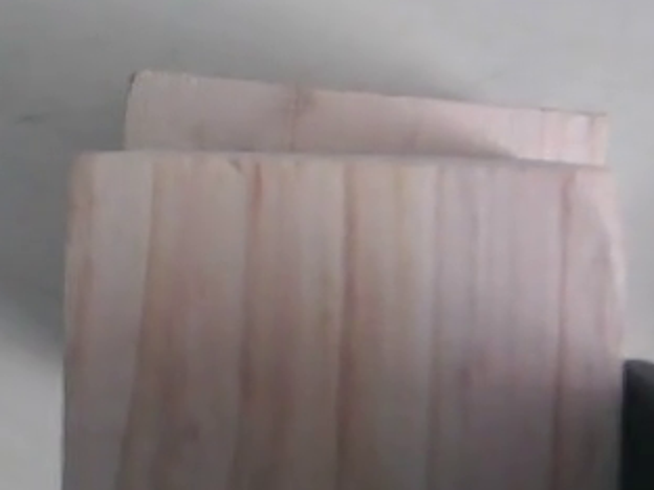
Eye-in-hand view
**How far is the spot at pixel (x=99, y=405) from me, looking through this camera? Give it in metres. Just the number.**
0.113

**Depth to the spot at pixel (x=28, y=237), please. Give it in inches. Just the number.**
10.0

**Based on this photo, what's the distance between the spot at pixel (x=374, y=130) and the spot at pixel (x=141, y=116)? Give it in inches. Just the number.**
1.5

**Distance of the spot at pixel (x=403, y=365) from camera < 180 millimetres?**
Yep.

